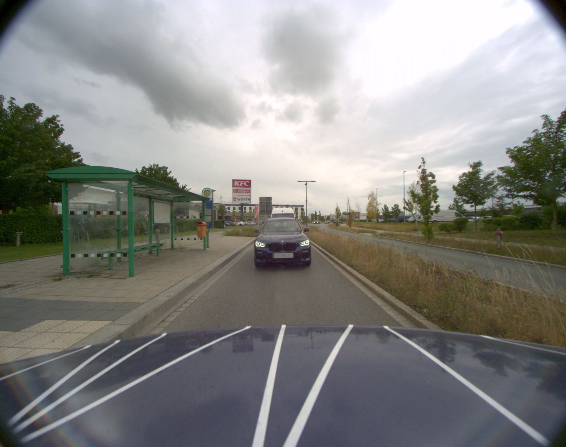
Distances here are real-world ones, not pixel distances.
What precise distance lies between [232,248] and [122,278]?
234 inches

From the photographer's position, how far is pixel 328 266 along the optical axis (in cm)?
700

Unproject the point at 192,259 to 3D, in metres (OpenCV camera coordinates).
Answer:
(-3.44, 1.29, 7.50)

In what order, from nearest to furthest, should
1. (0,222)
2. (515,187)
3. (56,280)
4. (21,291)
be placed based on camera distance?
(21,291) → (56,280) → (0,222) → (515,187)

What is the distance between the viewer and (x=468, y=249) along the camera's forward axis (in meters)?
10.3

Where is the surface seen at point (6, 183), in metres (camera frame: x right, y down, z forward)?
(-10.47, -1.61, 7.49)

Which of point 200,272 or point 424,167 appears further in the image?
point 424,167

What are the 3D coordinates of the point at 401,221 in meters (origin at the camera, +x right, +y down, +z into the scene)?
(27.03, -0.93, 45.75)

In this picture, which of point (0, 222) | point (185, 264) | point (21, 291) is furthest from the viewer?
point (0, 222)

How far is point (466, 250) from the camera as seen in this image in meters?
10.4

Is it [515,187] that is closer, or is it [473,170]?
[515,187]

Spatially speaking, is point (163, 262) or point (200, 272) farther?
point (163, 262)

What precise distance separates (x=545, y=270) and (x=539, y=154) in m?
10.1

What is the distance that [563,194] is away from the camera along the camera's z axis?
12724 mm

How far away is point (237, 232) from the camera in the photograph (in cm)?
1766

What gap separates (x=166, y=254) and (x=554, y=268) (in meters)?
14.3

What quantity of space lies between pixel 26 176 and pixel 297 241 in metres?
11.0

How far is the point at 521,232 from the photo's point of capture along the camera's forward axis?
51.8 ft

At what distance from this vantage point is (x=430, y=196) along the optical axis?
14196mm

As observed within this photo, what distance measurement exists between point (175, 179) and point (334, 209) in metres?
31.8

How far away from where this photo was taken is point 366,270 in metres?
5.81

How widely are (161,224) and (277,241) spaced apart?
5.57m

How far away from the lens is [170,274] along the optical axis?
5572mm
